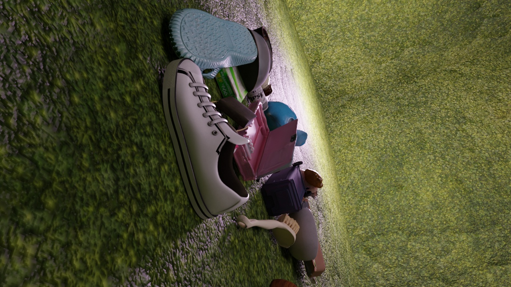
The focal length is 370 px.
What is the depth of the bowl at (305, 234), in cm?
94.3
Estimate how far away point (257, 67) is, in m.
0.85
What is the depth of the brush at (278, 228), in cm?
78.0
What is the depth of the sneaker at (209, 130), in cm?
54.7
